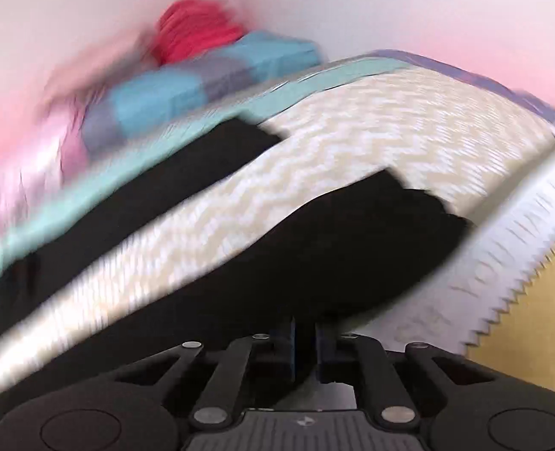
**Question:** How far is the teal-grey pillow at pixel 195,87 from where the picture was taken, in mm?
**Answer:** Roughly 829 millimeters

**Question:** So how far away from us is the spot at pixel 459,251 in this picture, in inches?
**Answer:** Roughly 8.3 inches

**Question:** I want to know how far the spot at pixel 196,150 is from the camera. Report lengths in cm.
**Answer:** Roughly 39.9 centimeters

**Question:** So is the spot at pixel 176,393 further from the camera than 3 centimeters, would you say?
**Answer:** Yep

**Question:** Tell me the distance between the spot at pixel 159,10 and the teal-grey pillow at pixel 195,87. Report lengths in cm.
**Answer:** Roughly 67.3 centimeters

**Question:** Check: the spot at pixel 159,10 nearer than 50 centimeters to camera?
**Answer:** Nope

